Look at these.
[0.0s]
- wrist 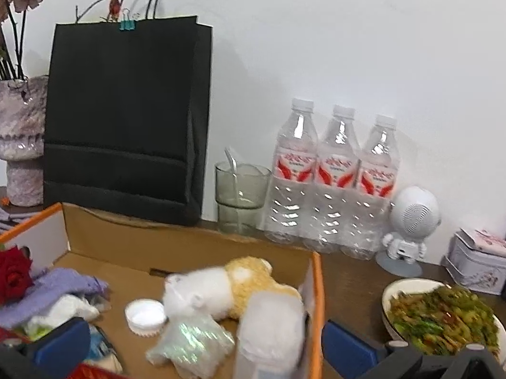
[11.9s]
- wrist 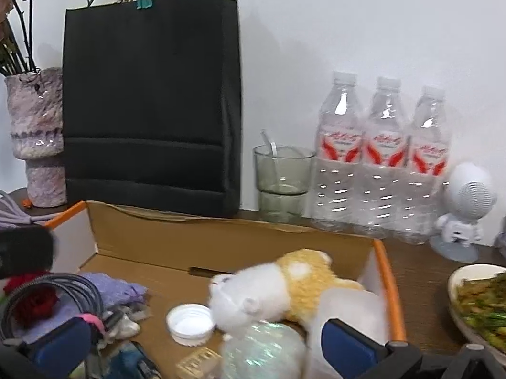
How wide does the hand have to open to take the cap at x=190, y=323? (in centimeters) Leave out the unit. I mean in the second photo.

4.1

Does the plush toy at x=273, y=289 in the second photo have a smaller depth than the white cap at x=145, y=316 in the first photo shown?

yes

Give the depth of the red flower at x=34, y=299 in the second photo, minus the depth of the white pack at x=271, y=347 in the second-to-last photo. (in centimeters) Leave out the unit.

5.9

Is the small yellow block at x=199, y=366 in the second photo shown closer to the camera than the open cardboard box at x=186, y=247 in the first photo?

yes

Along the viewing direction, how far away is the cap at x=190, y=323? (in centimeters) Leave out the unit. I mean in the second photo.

29.8

